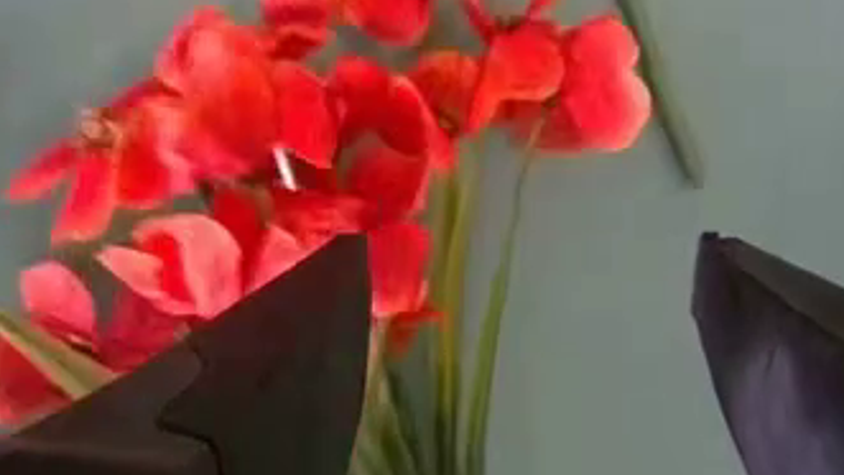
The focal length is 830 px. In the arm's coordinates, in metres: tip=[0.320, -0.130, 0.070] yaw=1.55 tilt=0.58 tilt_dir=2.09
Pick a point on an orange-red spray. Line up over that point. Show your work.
Orange-red spray: at (335, 144)
Going straight down, the gripper lands at: (432, 229)
Error right in the image ≈ -0.017 m
Error up in the image ≈ 0.015 m
Image right, in the arm's axes = (cos(yaw), sin(yaw)) = (cos(1.55), sin(1.55)) = (0.021, 1.000)
Image up, in the arm's axes = (-sin(yaw), cos(yaw)) = (-1.000, 0.021)
Move = error right × image right + error up × image up = -0.017 × (0.021, 1.000) + 0.015 × (-1.000, 0.021) = (-0.015, -0.017) m
Goal = tip + move = (0.320, -0.130) + (-0.015, -0.017) = (0.305, -0.147) m
Distance to move = √((-0.015)² + (-0.017)²) = 0.023 m
Lined up to begin with (within 0.02 m)? 0.023 ≥ 0.02, so no
